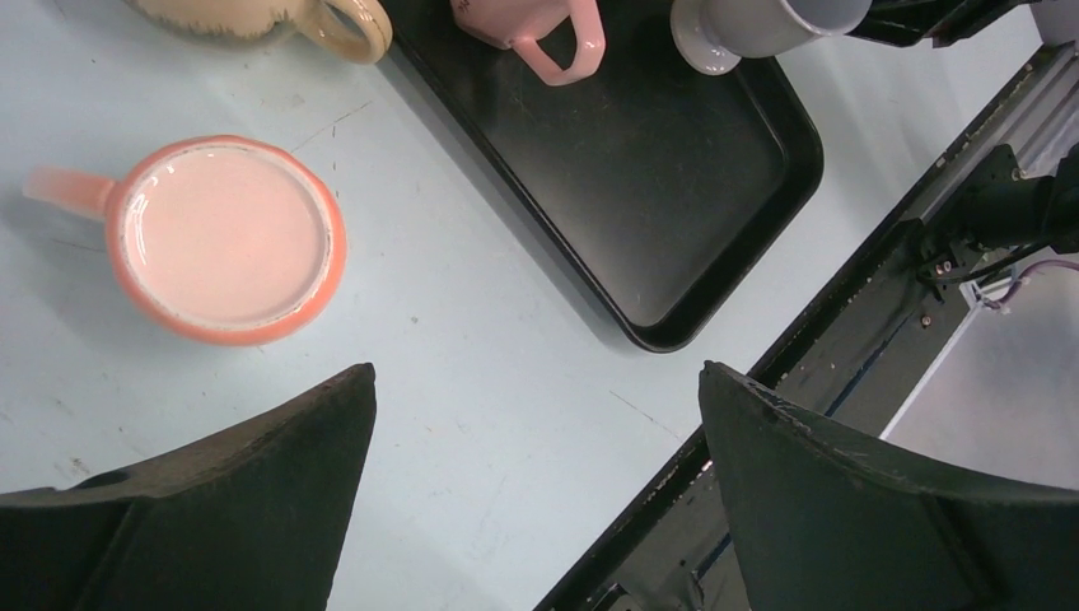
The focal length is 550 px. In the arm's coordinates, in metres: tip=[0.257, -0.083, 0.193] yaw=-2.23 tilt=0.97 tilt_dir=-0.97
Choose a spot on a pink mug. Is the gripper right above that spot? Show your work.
Pink mug: pixel (507, 24)
Where the gripper would land: (412, 349)
Error right in the image ≈ 0.042 m
Error up in the image ≈ 0.177 m
Image right, in the arm's axes = (cos(yaw), sin(yaw)) = (cos(-2.23), sin(-2.23)) = (-0.612, -0.790)
Image up, in the arm's axes = (-sin(yaw), cos(yaw)) = (0.790, -0.612)
Move = error right × image right + error up × image up = 0.042 × (-0.612, -0.790) + 0.177 × (0.790, -0.612) = (0.114, -0.142) m
Target = tip + move = (0.257, -0.083) + (0.114, -0.142) = (0.371, -0.225) m
Length of the move = √(0.114² + (-0.142)²) = 0.182 m
Lined up (within 0.02 m)? 0.182 ≥ 0.02, so no
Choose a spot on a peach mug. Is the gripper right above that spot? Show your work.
Peach mug: pixel (219, 215)
Where the gripper would land: (412, 349)
Error right in the image ≈ -0.088 m
Error up in the image ≈ 0.055 m
Image right, in the arm's axes = (cos(yaw), sin(yaw)) = (cos(-2.23), sin(-2.23)) = (-0.612, -0.790)
Image up, in the arm's axes = (-sin(yaw), cos(yaw)) = (0.790, -0.612)
Move = error right × image right + error up × image up = -0.088 × (-0.612, -0.790) + 0.055 × (0.790, -0.612) = (0.097, 0.036) m
Target = tip + move = (0.257, -0.083) + (0.097, 0.036) = (0.354, -0.047) m
Length of the move = √(0.097² + 0.036²) = 0.103 m
Lined up (within 0.02 m)? 0.103 ≥ 0.02, so no
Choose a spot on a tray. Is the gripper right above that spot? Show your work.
Tray: pixel (657, 159)
Where the gripper would land: (412, 349)
Error right in the image ≈ 0.176 m
Error up in the image ≈ 0.132 m
Image right, in the arm's axes = (cos(yaw), sin(yaw)) = (cos(-2.23), sin(-2.23)) = (-0.612, -0.790)
Image up, in the arm's axes = (-sin(yaw), cos(yaw)) = (0.790, -0.612)
Move = error right × image right + error up × image up = 0.176 × (-0.612, -0.790) + 0.132 × (0.790, -0.612) = (-0.003, -0.220) m
Target = tip + move = (0.257, -0.083) + (-0.003, -0.220) = (0.254, -0.303) m
Length of the move = √((-0.003)² + (-0.220)²) = 0.220 m
Lined up (within 0.02 m)? 0.220 ≥ 0.02, so no
